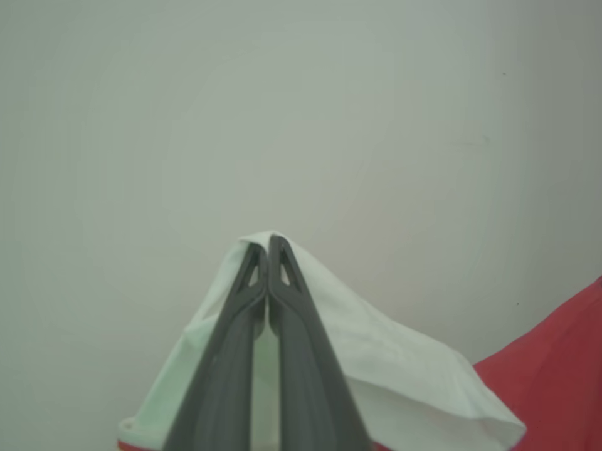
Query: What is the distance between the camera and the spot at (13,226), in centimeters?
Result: about 25.6 centimeters
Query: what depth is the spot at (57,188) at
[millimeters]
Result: about 273 millimeters
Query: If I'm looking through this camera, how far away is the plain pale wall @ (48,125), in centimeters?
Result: about 26.9 centimeters
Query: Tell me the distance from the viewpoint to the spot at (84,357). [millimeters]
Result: about 286 millimeters
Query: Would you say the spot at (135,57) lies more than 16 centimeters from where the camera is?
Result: yes
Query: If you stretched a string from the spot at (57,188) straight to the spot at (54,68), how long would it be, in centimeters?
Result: about 15.0 centimeters
